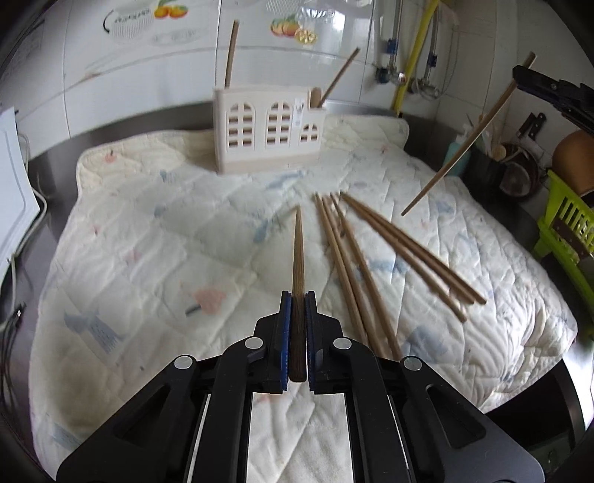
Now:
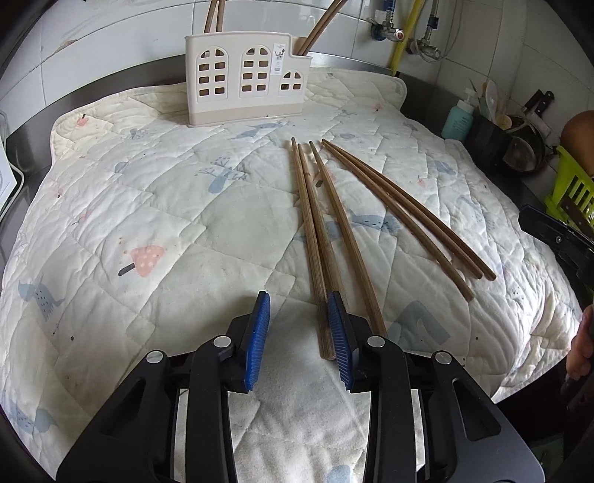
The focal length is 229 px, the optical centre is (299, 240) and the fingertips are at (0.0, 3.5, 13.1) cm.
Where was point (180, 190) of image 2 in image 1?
[227, 241]
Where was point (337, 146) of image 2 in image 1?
[353, 197]
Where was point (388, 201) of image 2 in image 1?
[397, 246]
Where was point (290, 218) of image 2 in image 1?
[323, 266]
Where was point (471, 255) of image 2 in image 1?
[464, 286]
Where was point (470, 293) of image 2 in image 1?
[463, 316]
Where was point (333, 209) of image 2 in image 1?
[355, 257]
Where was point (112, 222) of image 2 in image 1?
[167, 266]
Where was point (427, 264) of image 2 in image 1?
[429, 296]
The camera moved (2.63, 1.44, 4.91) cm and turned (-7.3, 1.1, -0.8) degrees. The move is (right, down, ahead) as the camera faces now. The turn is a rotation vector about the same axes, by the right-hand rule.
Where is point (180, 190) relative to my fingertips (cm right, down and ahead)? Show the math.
Same point in image 1: (227, 241)
Lens distortion: too large to triangulate
Estimated depth ~ 18.2 cm
Right of the camera ~ -10.7 cm
Down from the camera ~ -4.4 cm
Offset = (right, down, depth) - fingertips = (-10.7, -4.4, 18.2) - (0.0, 3.5, 13.1) = (-10.7, -7.9, 5.1) cm
Is that point where the fingertips would close? no
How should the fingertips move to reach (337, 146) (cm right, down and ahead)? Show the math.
Same point in image 1: (353, 197)
Lens distortion: too large to triangulate
Estimated depth ~ 27.3 cm
Right of the camera ~ 4.9 cm
Down from the camera ~ -12.0 cm
Offset = (right, down, depth) - fingertips = (4.9, -12.0, 27.3) - (0.0, 3.5, 13.1) = (4.9, -15.5, 14.2) cm
Is that point where the fingertips would close? no
